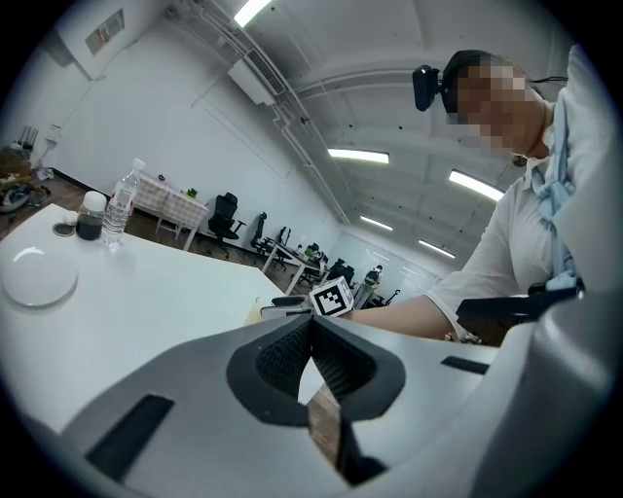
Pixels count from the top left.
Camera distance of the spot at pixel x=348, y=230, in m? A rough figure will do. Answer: Somewhere near 5.99 m.
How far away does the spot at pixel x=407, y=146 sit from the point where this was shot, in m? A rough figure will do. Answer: 2.27 m, roughly.
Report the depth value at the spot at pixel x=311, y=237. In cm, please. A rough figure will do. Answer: Around 539 cm.
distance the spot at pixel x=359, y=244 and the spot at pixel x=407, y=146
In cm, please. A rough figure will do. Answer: About 388 cm.
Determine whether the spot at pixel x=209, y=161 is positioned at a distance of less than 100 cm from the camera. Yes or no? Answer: No
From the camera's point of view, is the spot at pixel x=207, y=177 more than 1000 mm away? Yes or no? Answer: Yes
